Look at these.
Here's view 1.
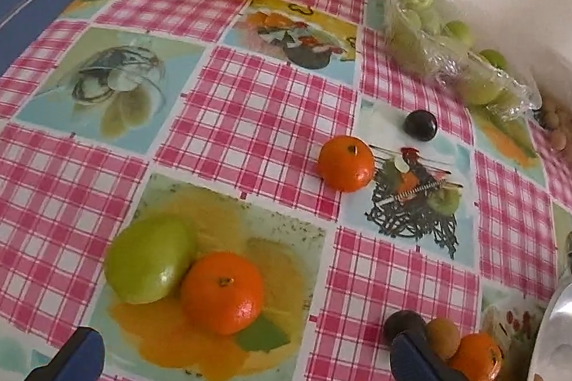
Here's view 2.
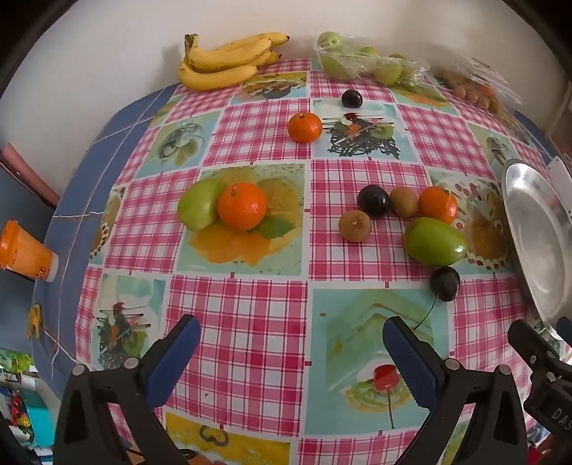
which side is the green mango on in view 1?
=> left
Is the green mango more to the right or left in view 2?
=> right
